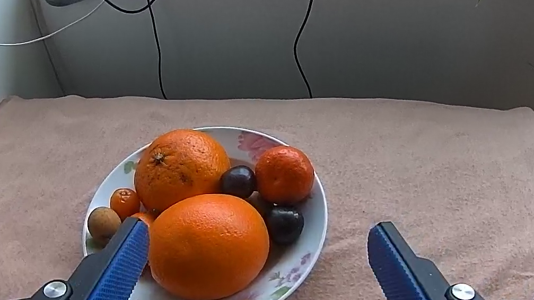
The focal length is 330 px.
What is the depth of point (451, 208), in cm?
23.5
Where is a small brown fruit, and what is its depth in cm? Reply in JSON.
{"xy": [104, 225], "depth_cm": 20.1}
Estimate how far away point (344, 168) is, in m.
0.284
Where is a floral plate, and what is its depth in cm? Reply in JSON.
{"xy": [297, 269], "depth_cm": 18.5}
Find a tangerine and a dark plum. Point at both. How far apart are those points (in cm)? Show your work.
Tangerine: pixel (285, 173), depth ~ 21.1 cm
Dark plum: pixel (238, 180), depth ~ 21.4 cm
Gap across the image ~ 3.1 cm
Depth gap = 21.4 - 21.1 = 0.3 cm
Straight-line distance = sqrt(gap across the image**2 + depth gap**2) = sqrt(3.1**2 + 0.3**2) = 3.1 cm
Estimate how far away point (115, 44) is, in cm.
51.0
